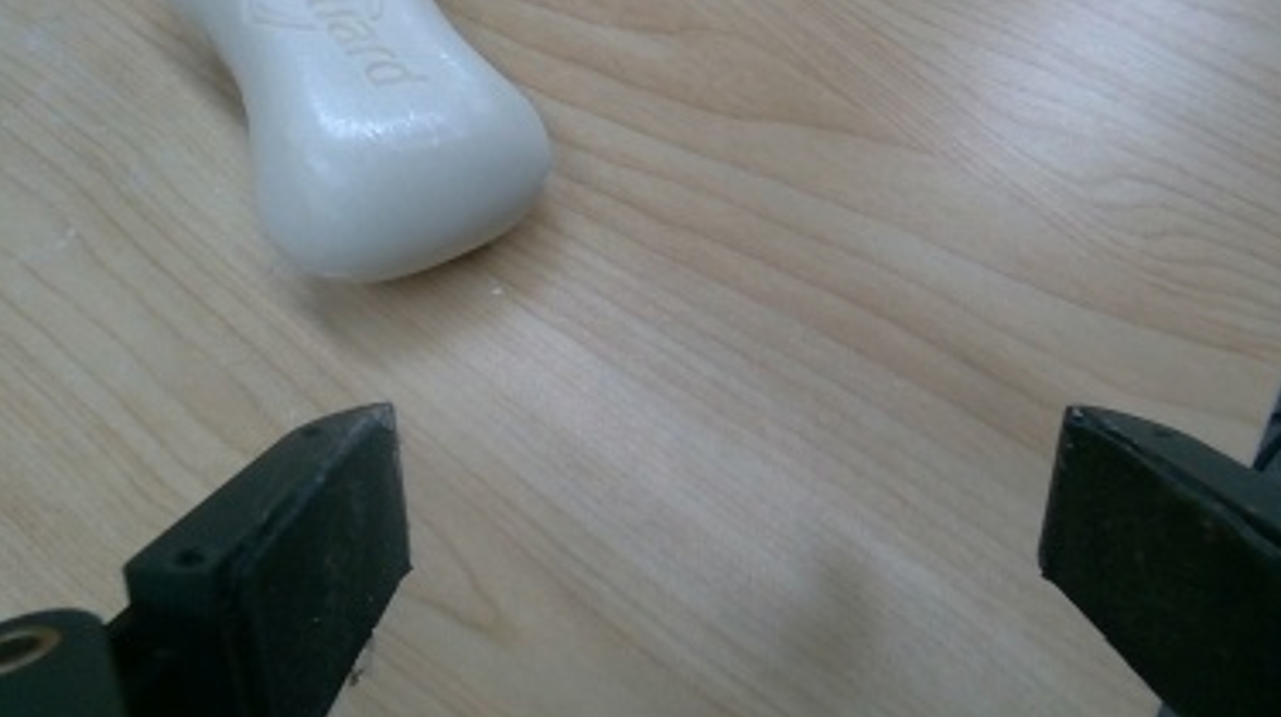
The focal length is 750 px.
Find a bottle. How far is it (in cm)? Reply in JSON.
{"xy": [374, 117], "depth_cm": 11.7}
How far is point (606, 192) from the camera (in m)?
0.152
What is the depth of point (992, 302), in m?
0.151
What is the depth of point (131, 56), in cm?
15.3
